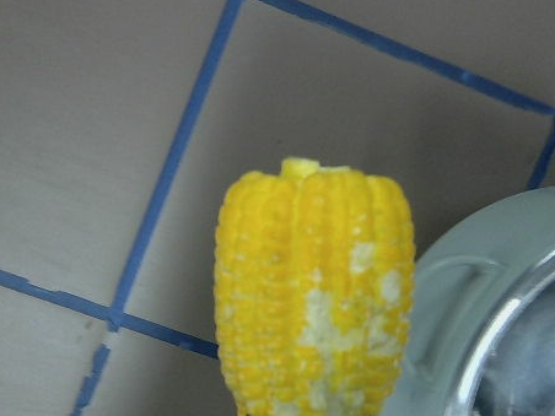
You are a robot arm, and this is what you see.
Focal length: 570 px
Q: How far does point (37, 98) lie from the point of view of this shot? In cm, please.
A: 37.4cm
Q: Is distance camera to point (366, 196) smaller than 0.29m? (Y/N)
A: Y
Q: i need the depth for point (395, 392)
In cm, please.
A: 29.7cm
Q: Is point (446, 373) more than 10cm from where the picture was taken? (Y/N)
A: Y
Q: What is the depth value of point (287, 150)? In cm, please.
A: 39.5cm
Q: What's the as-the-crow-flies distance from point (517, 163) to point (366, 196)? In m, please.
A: 0.320m
